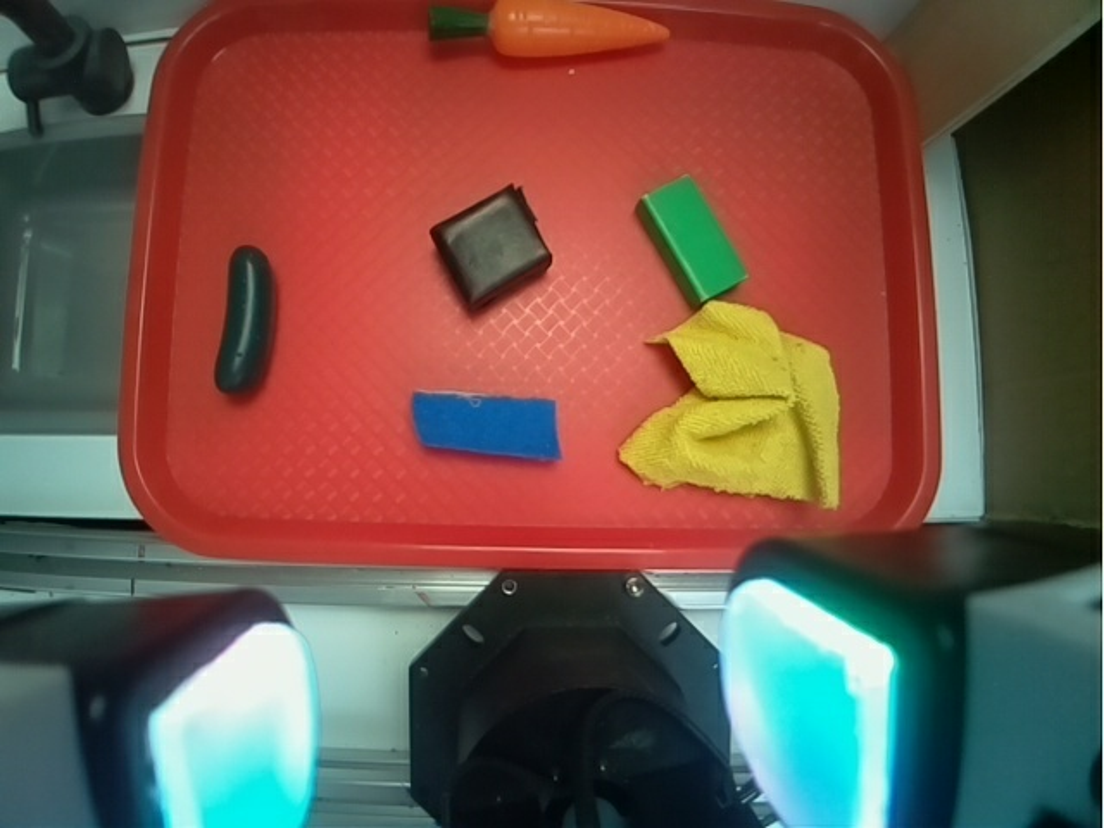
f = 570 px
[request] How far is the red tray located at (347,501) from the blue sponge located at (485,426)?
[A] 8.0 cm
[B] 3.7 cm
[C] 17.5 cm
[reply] A
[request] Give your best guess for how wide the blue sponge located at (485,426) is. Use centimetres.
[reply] 2.8 cm
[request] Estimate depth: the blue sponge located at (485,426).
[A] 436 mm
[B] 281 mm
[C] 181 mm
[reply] B
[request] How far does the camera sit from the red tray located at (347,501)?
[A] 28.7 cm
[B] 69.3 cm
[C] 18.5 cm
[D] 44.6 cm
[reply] A
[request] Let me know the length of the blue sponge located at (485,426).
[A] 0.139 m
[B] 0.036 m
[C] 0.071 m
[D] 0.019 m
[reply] C
